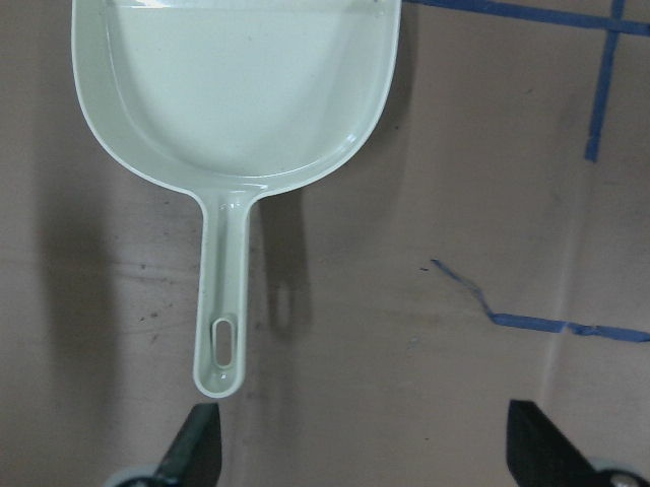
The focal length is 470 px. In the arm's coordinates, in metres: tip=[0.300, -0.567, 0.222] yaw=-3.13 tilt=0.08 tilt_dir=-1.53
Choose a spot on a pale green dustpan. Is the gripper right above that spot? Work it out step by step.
Pale green dustpan: at (231, 101)
Spot straight below the gripper: (343, 305)
Offset right in the image ~ -0.084 m
Offset up in the image ~ 0.163 m
Image right, in the arm's axes = (cos(yaw), sin(yaw)) = (cos(-3.13), sin(-3.13)) = (-1.000, -0.012)
Image up, in the arm's axes = (-sin(yaw), cos(yaw)) = (0.012, -1.000)
Move = offset right * image right + offset up * image up = -0.084 * (-1.000, -0.012) + 0.163 * (0.012, -1.000) = (0.086, -0.162) m
Goal = tip + move = (0.300, -0.567) + (0.086, -0.162) = (0.386, -0.729) m
Distance to move = sqrt(0.086**2 + (-0.162)**2) = 0.183 m
Lined up (within 0.02 m)? 0.183 >= 0.02, so no
